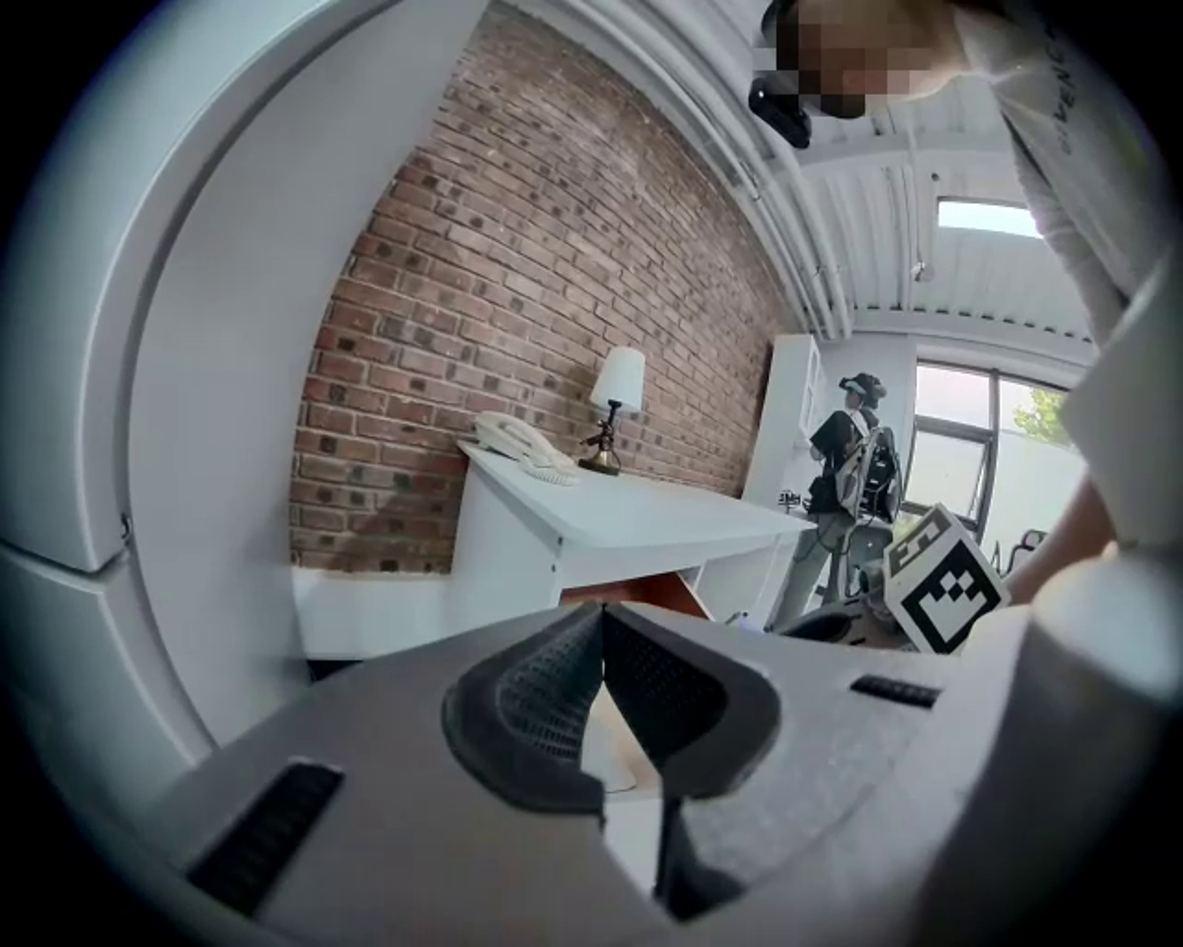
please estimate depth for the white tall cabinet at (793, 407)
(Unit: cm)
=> 151.2
